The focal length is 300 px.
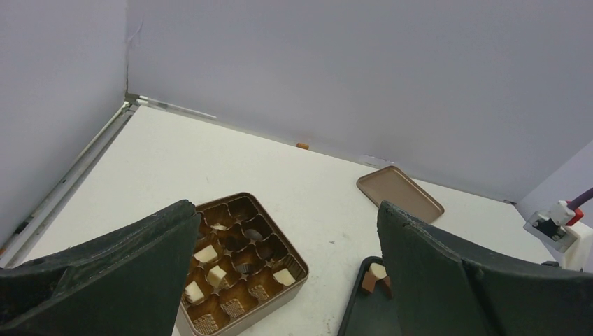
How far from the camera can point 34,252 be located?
0.399m

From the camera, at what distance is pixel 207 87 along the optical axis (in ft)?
2.344

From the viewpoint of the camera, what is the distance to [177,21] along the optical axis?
2.037ft

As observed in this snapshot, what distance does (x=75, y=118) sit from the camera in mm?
522

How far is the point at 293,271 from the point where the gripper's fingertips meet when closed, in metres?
0.342

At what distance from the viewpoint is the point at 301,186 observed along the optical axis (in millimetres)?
672

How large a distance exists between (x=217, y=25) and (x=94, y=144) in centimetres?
34.5

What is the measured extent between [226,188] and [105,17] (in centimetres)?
37.4

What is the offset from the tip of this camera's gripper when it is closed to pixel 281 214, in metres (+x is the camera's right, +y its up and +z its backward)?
(-0.021, -0.066, -0.443)

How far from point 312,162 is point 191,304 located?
0.455 metres

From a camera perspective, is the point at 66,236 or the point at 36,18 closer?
the point at 36,18

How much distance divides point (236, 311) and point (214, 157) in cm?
34.5

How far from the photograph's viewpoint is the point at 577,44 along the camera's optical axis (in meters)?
0.662

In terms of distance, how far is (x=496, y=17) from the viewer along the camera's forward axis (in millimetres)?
624

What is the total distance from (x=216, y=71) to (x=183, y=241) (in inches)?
24.85

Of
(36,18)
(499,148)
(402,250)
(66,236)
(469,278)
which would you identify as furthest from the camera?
(499,148)

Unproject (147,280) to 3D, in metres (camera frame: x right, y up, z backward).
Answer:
(-0.049, -0.036, -0.100)

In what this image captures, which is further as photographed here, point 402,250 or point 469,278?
point 402,250

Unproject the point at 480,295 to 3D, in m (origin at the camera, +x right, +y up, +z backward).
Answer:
(0.040, -0.026, -0.064)

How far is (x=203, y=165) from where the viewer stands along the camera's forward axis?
619 mm

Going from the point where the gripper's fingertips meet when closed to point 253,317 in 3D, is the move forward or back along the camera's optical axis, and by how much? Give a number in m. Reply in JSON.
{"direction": "forward", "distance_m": 0.245}

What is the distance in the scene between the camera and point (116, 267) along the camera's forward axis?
0.083m

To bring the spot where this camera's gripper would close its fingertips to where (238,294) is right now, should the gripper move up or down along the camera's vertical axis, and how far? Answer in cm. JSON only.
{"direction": "down", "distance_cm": 15.1}

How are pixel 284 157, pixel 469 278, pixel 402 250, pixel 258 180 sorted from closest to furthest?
pixel 469 278 < pixel 402 250 < pixel 258 180 < pixel 284 157

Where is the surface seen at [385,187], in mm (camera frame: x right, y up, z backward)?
(233, -39, -776)

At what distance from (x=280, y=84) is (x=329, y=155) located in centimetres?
23.9
